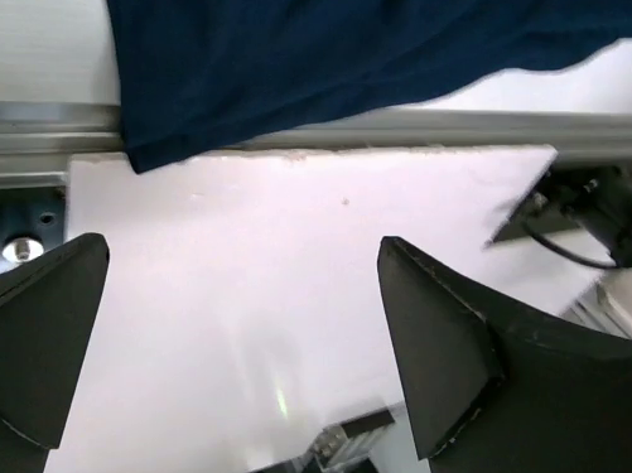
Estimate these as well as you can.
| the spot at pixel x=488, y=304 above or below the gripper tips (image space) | Below |
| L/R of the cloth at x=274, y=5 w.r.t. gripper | Right |
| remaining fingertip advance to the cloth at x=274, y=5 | 13.9cm |
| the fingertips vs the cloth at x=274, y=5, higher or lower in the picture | Lower |
